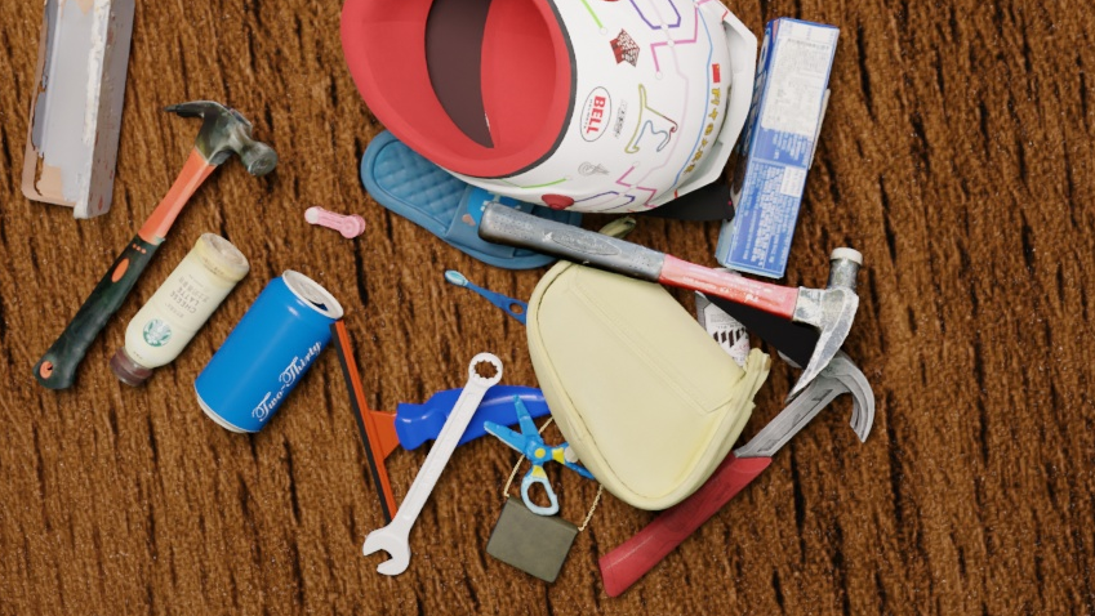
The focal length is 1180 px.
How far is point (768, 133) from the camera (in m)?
1.026
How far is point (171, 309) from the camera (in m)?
1.109
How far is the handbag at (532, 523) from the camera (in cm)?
112.4
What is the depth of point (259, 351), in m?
1.077
